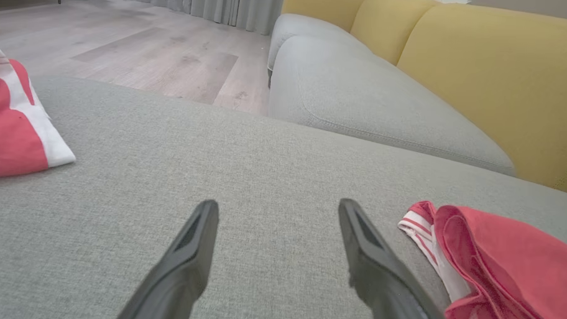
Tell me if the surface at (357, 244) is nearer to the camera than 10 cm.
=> Yes
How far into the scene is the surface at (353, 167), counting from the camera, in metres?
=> 0.35 m
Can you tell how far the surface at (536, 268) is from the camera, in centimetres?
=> 21 cm
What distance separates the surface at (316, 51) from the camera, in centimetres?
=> 114 cm
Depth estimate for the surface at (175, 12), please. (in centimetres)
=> 337 cm
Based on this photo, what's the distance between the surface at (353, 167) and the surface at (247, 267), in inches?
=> 8 in
